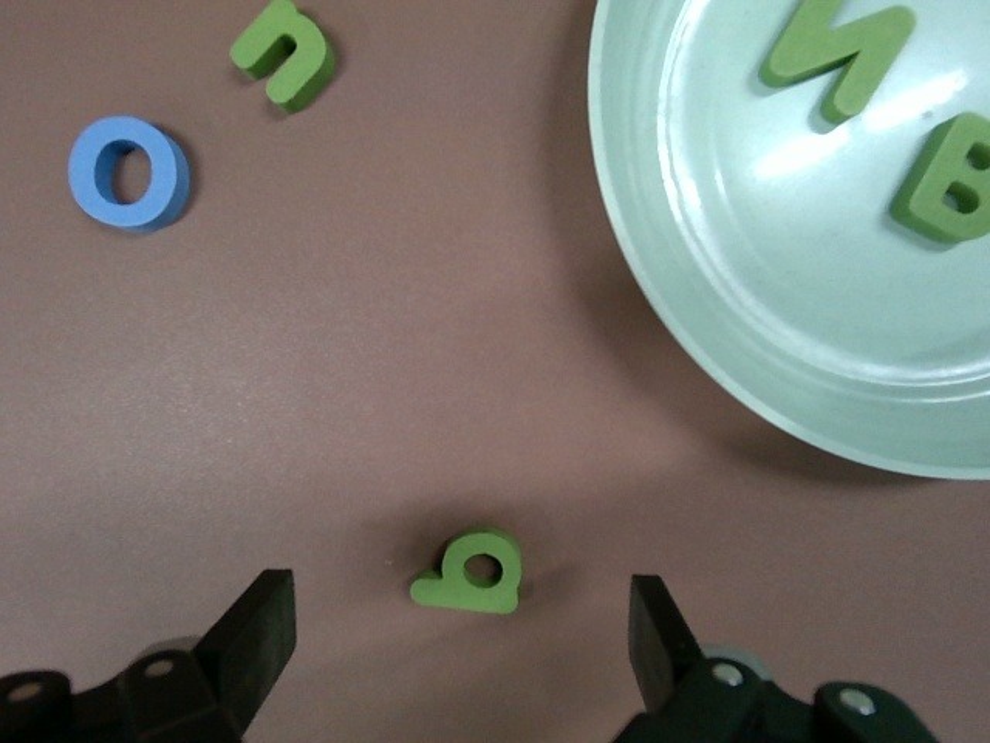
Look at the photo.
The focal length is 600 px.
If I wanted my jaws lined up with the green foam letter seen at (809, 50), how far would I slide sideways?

right 9.5 centimetres

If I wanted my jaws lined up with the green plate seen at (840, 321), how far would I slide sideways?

right 10.9 centimetres

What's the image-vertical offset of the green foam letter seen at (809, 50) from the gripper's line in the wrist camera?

up 15.2 centimetres

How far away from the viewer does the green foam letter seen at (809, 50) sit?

16.3 centimetres

